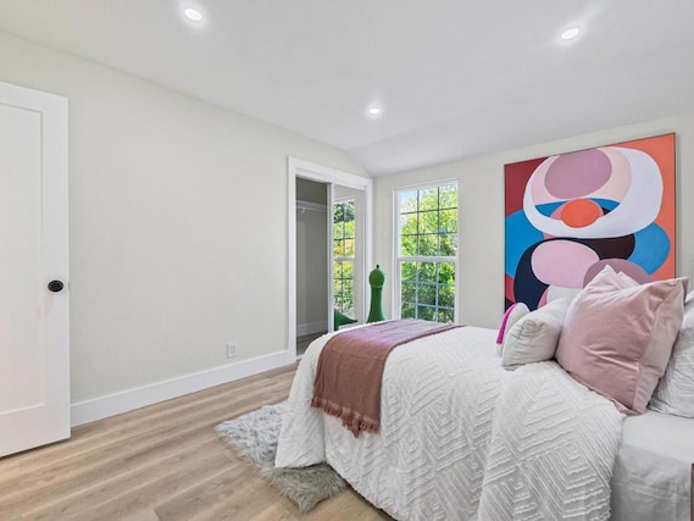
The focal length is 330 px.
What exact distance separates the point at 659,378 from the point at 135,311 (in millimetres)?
2990

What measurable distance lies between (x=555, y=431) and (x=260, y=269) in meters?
2.75

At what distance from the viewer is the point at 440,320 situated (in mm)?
3956

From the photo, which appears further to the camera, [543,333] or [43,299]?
[43,299]

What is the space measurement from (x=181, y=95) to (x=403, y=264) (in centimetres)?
301

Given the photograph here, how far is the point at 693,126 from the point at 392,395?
2.99m

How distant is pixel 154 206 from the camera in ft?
8.53

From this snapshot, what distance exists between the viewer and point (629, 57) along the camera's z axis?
7.12 ft

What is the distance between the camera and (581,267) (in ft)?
9.40

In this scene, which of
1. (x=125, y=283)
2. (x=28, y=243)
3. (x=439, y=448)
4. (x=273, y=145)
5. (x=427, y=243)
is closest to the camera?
(x=439, y=448)

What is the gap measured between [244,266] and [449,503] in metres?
2.50

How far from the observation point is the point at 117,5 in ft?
5.88

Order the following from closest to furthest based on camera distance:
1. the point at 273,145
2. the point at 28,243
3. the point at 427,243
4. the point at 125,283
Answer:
the point at 28,243
the point at 125,283
the point at 273,145
the point at 427,243

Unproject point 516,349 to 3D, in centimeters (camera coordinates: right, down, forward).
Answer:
(70, 37, 136)

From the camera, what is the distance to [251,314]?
3207 millimetres

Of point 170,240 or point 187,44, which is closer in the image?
point 187,44

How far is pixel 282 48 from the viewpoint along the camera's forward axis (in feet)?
6.97

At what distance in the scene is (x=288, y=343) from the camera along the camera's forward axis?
350 centimetres

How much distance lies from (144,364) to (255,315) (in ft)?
3.24

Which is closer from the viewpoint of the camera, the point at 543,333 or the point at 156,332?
the point at 543,333

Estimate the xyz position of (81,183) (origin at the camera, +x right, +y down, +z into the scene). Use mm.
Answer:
(-1805, -521, 2267)

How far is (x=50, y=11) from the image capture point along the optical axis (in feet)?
6.06

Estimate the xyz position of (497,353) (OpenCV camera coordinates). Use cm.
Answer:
(71, 44, 157)
